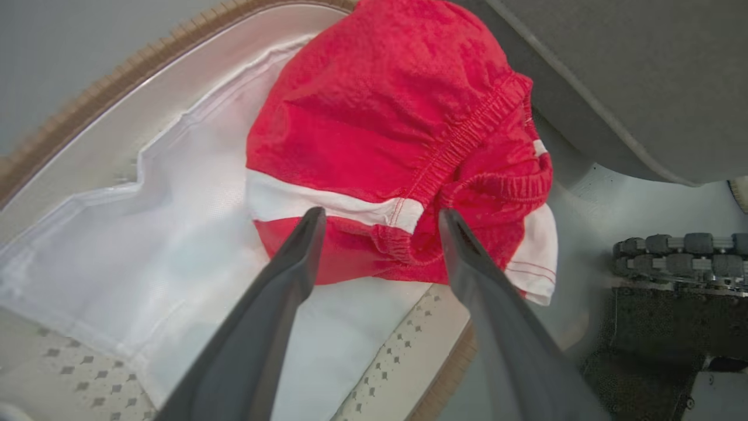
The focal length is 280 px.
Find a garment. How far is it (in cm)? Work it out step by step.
Position in the image: (393, 136)
Opposite edges: (250, 130), (549, 157)
Size in pixels = sqrt((549 - 250)^2 + (157 - 130)^2) = 300 px
Real size ≈ 20.6 cm
Distance = focal length * real size / size in pixels = 280 * 20.6 / 300 = 19.2 cm
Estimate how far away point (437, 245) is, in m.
0.189
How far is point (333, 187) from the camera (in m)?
0.198
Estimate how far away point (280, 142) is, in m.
0.192
